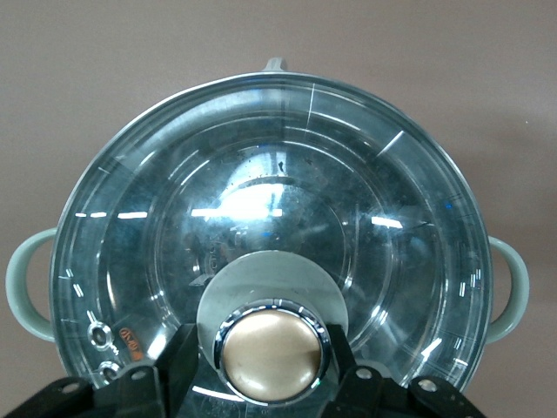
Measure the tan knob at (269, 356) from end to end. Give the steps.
Actual size ≈ 3.9 cm
Edge pixels: (236, 390), (305, 321)
Apparent size = √((305 − 236)² + (390 − 321)²) = 98 px
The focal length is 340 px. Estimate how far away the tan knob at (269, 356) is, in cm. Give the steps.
Distance from the camera = focal length × actual size ÷ apparent size = 340 × 3.9 ÷ 98 = 13.5 cm
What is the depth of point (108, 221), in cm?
18.5
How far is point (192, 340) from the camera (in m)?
0.150
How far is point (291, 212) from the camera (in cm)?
20.5
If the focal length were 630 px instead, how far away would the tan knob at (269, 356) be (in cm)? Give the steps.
Distance from the camera = focal length × actual size ÷ apparent size = 630 × 3.9 ÷ 98 = 25.1 cm
